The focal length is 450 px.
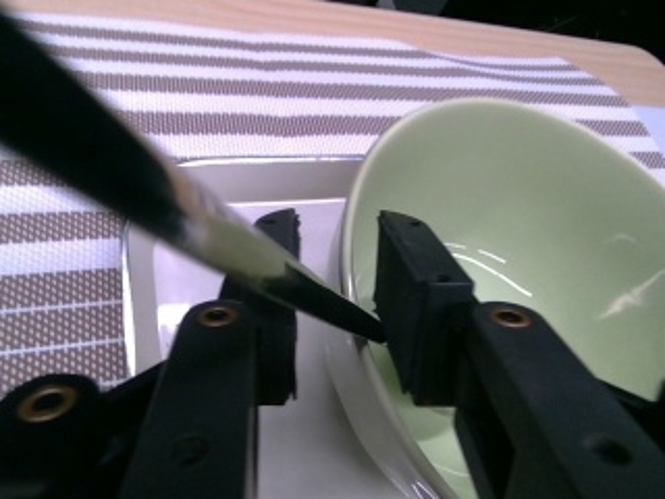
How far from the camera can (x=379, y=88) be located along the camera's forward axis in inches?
8.82

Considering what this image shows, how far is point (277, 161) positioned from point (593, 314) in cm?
12.1

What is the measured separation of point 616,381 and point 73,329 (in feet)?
0.55

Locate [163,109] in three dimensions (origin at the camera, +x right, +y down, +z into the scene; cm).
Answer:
(-6.9, -5.7, 17.8)

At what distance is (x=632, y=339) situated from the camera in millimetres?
146

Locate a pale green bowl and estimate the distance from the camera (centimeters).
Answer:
(541,240), 16.1 centimeters

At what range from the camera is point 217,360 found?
6.5 cm

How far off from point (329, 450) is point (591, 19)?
4.224 ft

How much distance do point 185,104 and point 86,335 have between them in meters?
0.10

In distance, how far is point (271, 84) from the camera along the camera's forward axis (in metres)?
0.20

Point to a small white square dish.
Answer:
(177,260)

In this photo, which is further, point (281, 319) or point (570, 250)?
point (570, 250)

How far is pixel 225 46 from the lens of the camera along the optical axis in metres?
0.22

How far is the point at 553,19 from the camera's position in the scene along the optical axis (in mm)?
1134

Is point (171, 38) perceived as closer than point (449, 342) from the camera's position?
No

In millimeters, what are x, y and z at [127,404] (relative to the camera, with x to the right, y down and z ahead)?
(-31, 23, 66)

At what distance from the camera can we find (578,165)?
0.14m

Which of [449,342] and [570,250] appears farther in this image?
[570,250]

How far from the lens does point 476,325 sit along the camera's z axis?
2.97 inches
